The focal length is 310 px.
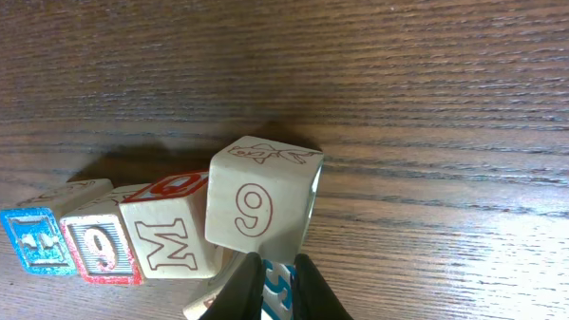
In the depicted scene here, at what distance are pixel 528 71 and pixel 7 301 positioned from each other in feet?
0.949

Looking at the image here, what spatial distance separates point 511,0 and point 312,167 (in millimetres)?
73

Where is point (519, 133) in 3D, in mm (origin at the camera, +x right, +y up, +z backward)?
(72, 8, -96)

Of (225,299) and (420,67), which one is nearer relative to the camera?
(225,299)

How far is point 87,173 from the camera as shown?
142 mm

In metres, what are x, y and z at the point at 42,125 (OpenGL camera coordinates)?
(-0.114, 0.016, -0.140)

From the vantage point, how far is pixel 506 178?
101 mm

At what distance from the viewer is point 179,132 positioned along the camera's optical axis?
0.124 meters

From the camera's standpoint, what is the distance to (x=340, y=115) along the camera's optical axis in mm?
107

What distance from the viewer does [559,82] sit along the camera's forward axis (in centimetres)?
9.0

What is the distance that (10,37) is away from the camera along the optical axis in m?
0.129

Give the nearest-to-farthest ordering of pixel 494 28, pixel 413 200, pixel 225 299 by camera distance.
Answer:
pixel 225 299 < pixel 494 28 < pixel 413 200

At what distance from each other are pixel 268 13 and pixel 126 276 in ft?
0.351

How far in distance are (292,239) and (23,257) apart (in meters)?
0.116

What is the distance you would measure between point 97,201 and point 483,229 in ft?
0.476

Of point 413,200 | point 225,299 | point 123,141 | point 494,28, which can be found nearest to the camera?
point 225,299

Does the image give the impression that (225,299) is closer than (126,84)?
Yes

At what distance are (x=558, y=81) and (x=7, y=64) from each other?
0.210m

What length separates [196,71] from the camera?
0.374 feet

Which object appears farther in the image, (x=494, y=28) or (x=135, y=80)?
(x=135, y=80)

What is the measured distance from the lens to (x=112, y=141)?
5.22 inches

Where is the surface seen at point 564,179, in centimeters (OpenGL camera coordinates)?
(8.7, -0.6, -9.7)

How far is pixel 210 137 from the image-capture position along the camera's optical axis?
0.121m
